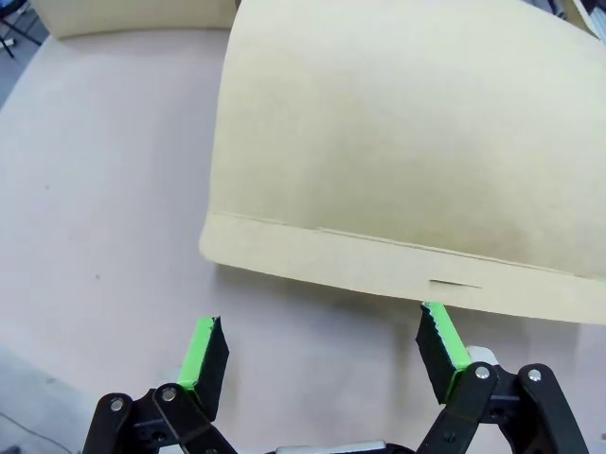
Of the spot at pixel x=369, y=437 and the spot at pixel x=330, y=165, which lies nearer to the camera?
1) the spot at pixel x=369, y=437 2) the spot at pixel x=330, y=165
2
how far away is the spot at pixel x=529, y=283 from the camera in this shot
1) 0.125 metres 2) 0.069 metres
1
Need the farther of the spot at pixel x=555, y=257 and the spot at pixel x=183, y=382 from the camera.
1) the spot at pixel x=183, y=382 2) the spot at pixel x=555, y=257
2
How far is the spot at pixel x=322, y=267 from me, looking through this camera?
1) 0.033 metres 2) 0.286 metres 3) 0.139 metres 4) 0.067 metres
3
